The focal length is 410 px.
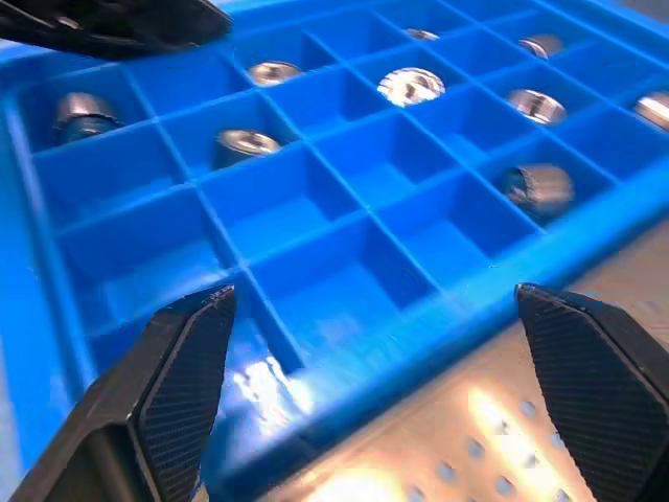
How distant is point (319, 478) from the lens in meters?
0.142

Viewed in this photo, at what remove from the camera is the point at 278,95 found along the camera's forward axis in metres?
0.231

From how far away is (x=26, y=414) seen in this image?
0.341ft

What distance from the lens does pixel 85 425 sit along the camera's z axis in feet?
0.184

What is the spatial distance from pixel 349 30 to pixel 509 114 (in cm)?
12.9

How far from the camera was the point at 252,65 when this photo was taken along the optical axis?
26.2 cm

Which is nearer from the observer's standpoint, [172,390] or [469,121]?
[172,390]

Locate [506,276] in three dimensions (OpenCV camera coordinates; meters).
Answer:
(0.061, 0.009, 0.142)

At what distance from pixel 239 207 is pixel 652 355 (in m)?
0.171

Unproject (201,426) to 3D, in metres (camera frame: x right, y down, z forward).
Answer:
(-0.024, 0.033, 0.077)

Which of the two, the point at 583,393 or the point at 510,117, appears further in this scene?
the point at 510,117

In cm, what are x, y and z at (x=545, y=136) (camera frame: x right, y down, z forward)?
(10.7, -5.6, 20.3)

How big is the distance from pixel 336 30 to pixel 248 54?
64 mm

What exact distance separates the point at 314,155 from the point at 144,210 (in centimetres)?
7.9

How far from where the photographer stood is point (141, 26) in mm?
180

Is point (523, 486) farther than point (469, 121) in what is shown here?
No

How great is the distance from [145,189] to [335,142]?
0.104m

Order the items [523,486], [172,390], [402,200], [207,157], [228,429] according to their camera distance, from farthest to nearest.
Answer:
[207,157] > [402,200] > [523,486] > [228,429] > [172,390]

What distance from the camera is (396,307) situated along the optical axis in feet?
0.598

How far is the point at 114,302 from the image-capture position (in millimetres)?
180

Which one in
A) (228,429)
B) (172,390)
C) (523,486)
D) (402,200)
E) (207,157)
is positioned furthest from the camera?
(207,157)

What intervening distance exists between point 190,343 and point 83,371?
0.073m

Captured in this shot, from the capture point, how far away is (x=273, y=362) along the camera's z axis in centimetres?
16.8
